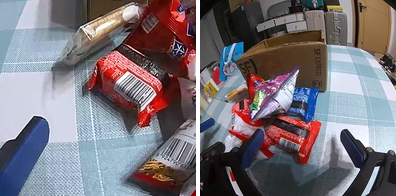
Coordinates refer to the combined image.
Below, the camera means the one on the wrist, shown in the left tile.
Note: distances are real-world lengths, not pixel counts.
Q1. How far off is the spot at pixel (144, 59) from the spot at pixel (60, 95)?
A1. 7.9 cm

Q2. Camera-wise, the spot at pixel (60, 95) or the spot at pixel (85, 168), which is closer?
A2. The spot at pixel (85, 168)

Q3. How far does the camera sit from the spot at pixel (144, 59)?
A3. 16.7 cm

